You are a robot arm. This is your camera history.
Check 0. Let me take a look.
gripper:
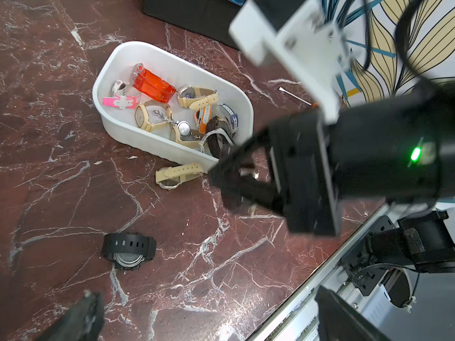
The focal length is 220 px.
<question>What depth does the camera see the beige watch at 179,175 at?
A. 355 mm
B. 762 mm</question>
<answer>A</answer>
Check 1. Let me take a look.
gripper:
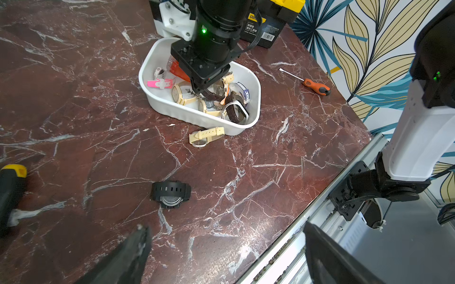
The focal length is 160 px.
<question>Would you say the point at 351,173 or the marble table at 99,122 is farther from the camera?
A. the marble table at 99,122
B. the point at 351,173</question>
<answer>B</answer>
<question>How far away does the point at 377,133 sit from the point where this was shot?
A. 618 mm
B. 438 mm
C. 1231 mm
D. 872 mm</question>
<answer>A</answer>
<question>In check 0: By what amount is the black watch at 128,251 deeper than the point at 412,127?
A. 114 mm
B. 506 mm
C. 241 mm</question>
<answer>A</answer>
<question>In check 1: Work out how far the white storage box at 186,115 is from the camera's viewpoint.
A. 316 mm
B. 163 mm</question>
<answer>A</answer>
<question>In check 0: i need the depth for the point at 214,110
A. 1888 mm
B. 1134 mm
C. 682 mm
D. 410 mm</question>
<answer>D</answer>
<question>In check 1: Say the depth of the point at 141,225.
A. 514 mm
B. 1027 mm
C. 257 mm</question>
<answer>C</answer>
